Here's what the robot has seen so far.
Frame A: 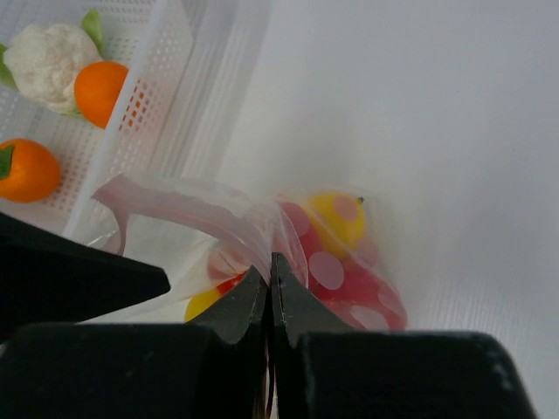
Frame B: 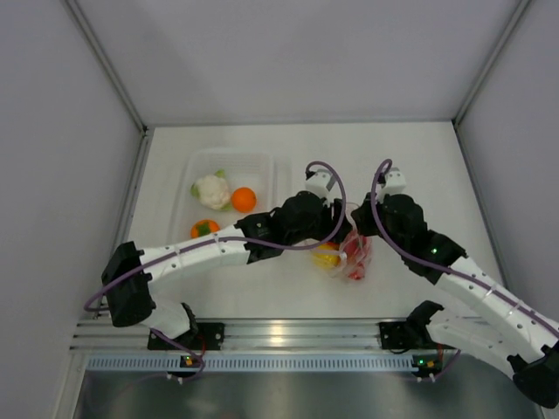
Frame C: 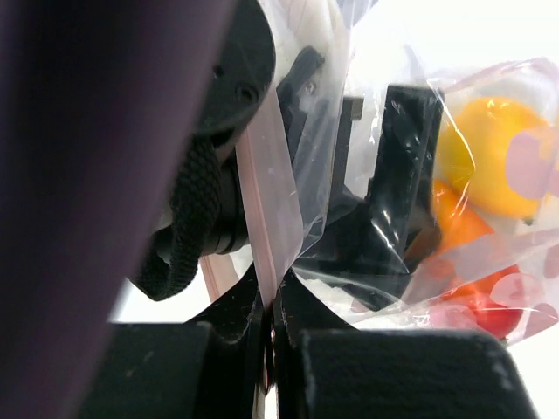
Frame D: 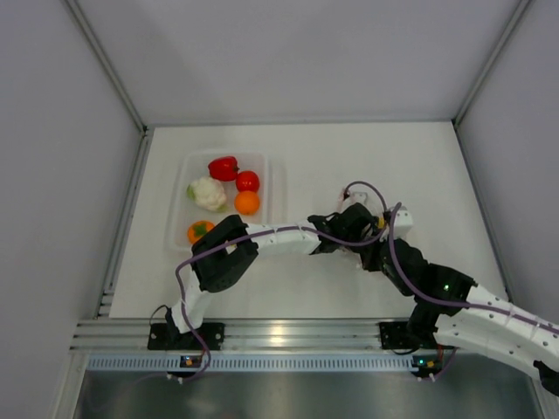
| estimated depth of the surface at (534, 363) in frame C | 9 inches |
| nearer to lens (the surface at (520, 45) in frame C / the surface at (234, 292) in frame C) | The surface at (234, 292) in frame C |
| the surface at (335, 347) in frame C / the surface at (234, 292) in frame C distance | 3 inches |
